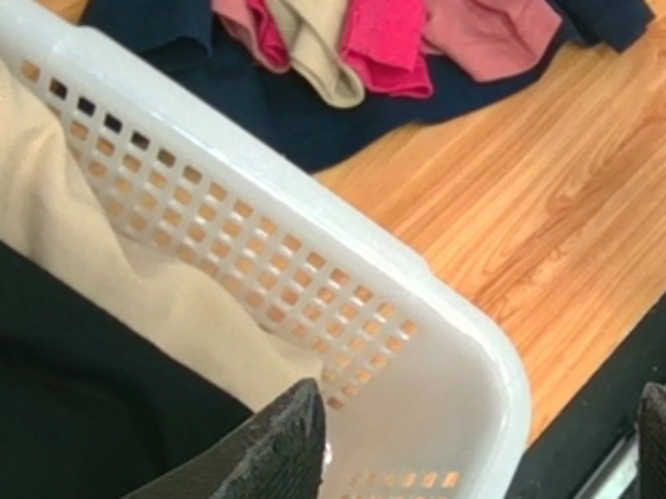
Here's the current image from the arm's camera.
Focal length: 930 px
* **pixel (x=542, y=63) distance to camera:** 506 mm.
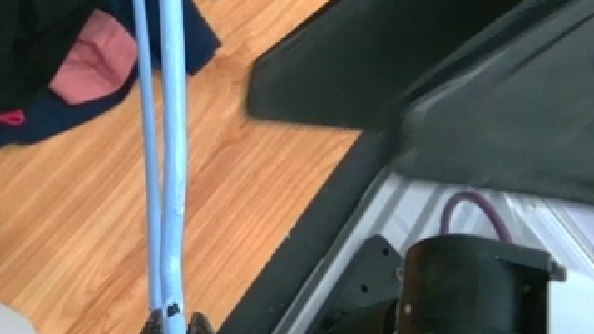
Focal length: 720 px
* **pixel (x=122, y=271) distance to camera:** 408 mm.
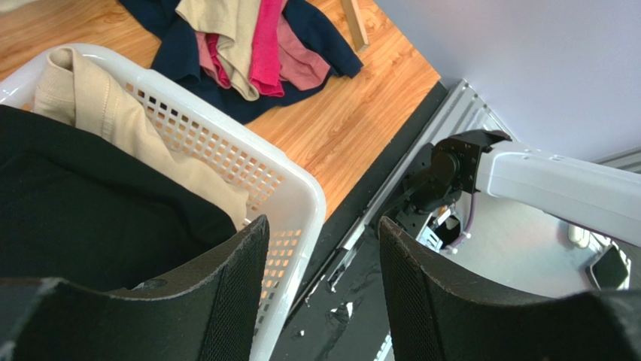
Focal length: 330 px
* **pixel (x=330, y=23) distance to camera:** 526 mm.
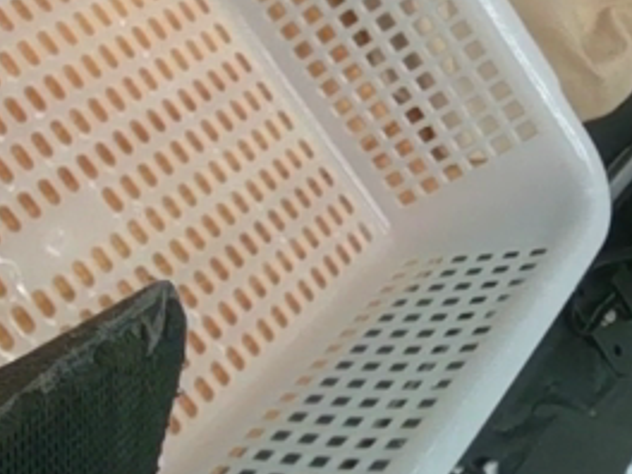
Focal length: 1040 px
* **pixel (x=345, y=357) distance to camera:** 428 mm.
